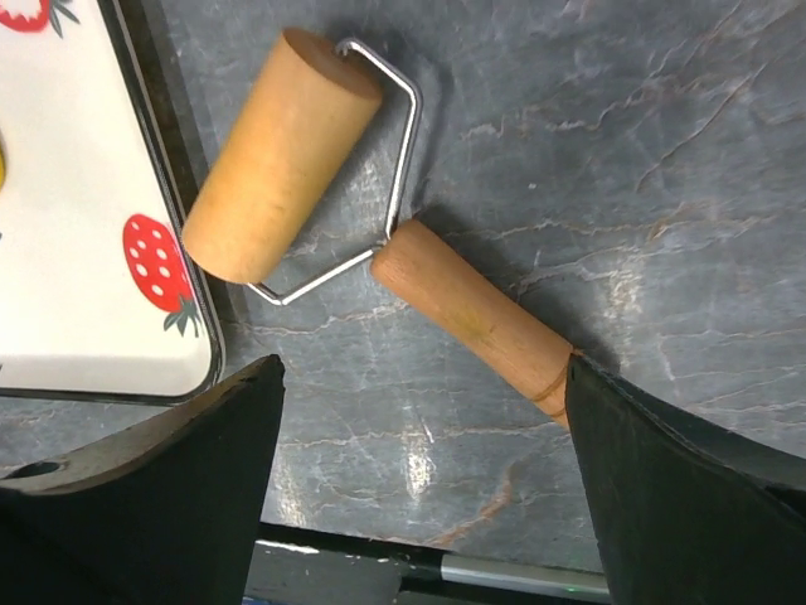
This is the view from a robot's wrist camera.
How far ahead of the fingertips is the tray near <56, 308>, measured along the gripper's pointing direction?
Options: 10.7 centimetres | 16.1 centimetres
10.7 centimetres
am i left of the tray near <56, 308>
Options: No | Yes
No
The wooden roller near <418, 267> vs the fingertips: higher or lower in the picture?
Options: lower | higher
higher
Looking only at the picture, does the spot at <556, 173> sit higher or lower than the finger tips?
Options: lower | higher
higher
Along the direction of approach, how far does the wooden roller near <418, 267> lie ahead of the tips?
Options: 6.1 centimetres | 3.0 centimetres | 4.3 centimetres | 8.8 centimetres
6.1 centimetres
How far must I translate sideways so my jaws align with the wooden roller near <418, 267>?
left 0.3 centimetres
